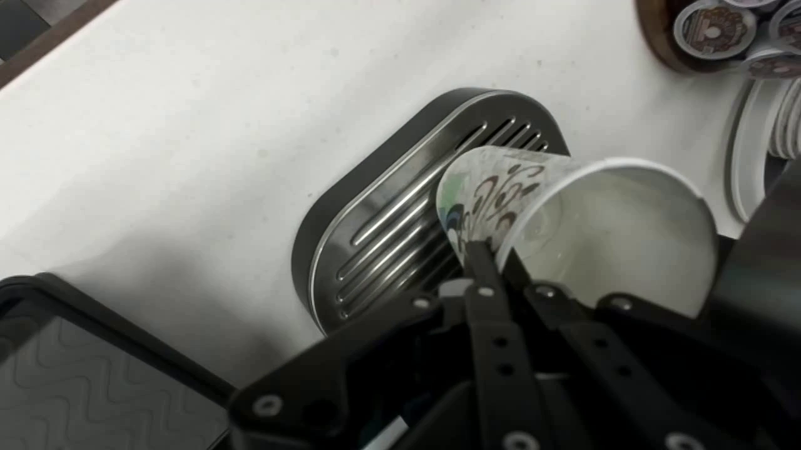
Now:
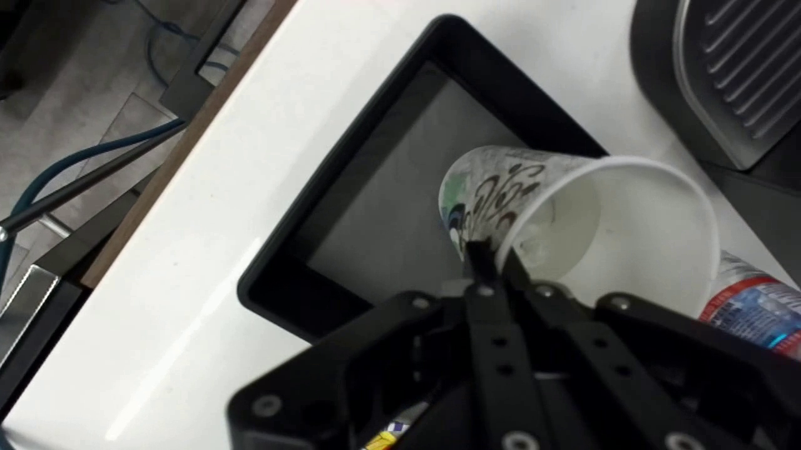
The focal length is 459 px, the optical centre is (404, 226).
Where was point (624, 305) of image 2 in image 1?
on the gripper
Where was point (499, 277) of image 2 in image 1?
on the gripper
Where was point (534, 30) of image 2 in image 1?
[190, 252]
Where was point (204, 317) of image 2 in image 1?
out of view
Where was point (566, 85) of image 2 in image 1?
[227, 301]
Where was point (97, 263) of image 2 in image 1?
out of view
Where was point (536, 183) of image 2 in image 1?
moved
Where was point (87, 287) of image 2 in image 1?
out of view
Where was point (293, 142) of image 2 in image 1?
out of view
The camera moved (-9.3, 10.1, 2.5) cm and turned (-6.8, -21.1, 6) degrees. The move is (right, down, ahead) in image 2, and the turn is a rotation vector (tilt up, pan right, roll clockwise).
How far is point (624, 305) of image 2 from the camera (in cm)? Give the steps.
Same point in image 1: it moves with the camera, so can't triangulate
Estimated depth: about 11.9 cm
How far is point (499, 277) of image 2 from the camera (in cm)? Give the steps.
Same point in image 1: it moves with the camera, so can't triangulate
Estimated depth: about 14.1 cm
